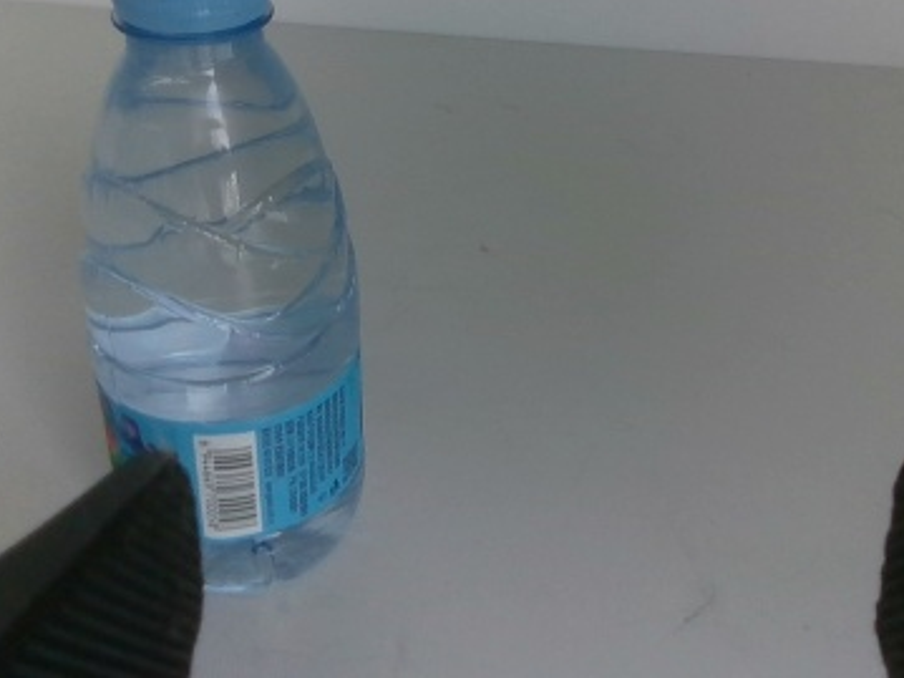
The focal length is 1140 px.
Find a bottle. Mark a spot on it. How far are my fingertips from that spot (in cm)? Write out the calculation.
Where the fingertips would meet: pixel (542, 537), depth ~ 11.9 cm
Bottle: pixel (225, 250), depth ~ 24.3 cm
Forward = object depth - fingertip depth = 24.3 - 11.9 = 12.4 cm
Right of the fingertips ~ -6.0 cm
Down from the fingertips ~ -2.8 cm
Straight-line distance = sqrt(forward**2 + right**2 + down**2) = sqrt(12.4**2 + (-6.0)**2 + (-2.8)**2) = 14.1 cm
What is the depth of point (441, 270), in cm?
44.0
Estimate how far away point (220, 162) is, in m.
0.236
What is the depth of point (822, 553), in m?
0.322
